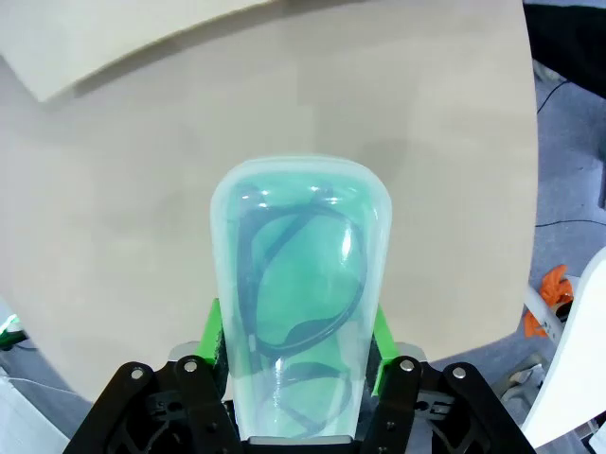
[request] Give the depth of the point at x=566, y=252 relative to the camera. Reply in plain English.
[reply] Relative to the camera, the point at x=566, y=252 sits at a depth of 136.5cm.
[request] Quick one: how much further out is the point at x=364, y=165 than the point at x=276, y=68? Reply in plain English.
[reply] The point at x=364, y=165 is more remote from the camera than the point at x=276, y=68 by 3.3cm.
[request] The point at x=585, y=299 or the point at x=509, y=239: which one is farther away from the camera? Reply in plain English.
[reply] In terms of distance to the camera, between the point at x=585, y=299 and the point at x=509, y=239 the larger belongs to the point at x=585, y=299.
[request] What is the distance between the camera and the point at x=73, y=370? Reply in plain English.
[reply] Relative to the camera, the point at x=73, y=370 sits at a depth of 36.5cm.
